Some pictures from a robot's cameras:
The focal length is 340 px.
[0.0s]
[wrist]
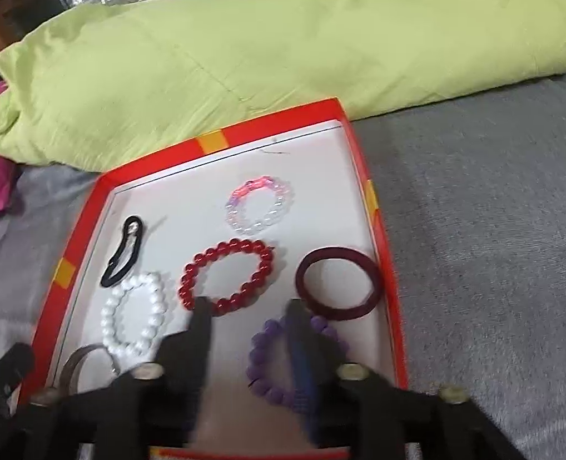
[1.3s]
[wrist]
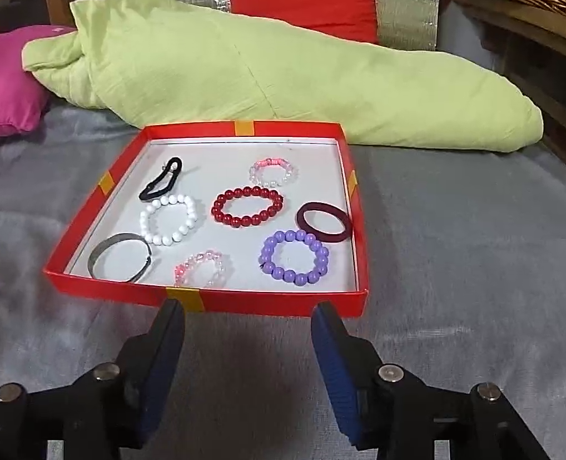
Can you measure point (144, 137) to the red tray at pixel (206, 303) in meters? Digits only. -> 0.290
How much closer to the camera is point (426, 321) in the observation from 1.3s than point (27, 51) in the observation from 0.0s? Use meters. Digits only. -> 0.110
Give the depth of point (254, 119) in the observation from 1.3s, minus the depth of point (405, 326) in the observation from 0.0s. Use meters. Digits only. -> 0.276
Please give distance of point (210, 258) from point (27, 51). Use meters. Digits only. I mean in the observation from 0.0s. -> 0.444
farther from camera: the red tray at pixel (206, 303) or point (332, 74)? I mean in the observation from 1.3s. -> point (332, 74)
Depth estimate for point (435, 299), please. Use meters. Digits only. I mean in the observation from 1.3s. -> 0.253
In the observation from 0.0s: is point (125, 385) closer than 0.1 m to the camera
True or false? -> true
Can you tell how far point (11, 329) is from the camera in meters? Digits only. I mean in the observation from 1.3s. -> 0.218
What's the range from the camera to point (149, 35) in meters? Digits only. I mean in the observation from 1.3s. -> 0.417
